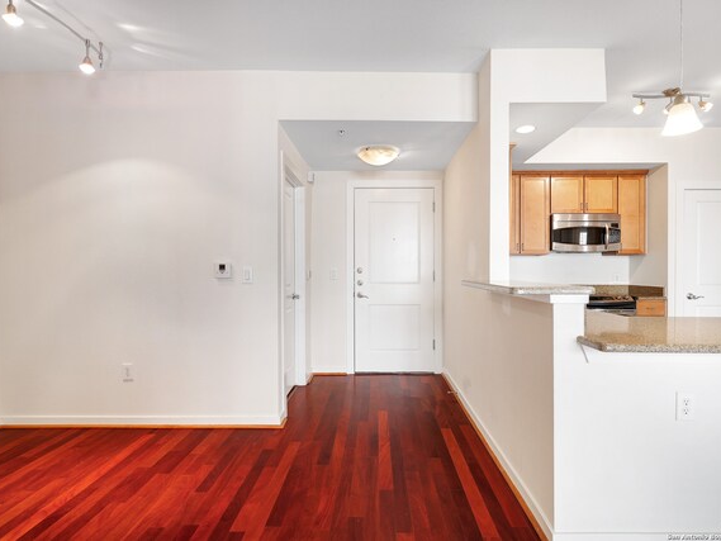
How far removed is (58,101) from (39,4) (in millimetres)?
892

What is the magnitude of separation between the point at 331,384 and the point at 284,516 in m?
1.97

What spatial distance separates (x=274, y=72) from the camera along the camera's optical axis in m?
2.73

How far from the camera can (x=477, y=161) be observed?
2.72m

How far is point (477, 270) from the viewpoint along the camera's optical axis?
2725mm

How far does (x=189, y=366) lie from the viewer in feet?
9.15

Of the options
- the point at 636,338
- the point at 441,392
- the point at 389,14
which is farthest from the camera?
the point at 441,392

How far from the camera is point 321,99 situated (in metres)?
2.73

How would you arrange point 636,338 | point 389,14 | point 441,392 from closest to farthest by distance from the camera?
point 636,338 < point 389,14 < point 441,392

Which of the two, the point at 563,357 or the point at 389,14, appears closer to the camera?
the point at 563,357

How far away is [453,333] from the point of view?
3.63m

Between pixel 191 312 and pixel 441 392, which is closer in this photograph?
pixel 191 312

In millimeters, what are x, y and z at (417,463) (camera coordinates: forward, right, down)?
(2232, 340, 1138)

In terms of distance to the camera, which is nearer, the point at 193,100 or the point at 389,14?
the point at 389,14

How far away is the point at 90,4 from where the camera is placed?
2.05 meters

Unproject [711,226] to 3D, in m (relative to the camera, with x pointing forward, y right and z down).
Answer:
(3.64, 3.45, -0.44)

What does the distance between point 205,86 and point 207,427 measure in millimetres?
2463

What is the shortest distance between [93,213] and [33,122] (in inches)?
31.2

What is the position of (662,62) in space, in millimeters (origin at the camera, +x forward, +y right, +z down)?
(2468, 2006, -1380)

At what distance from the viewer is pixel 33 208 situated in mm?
2808

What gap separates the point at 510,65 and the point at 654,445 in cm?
222

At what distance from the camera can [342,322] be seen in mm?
4061

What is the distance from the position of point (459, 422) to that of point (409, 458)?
2.24ft
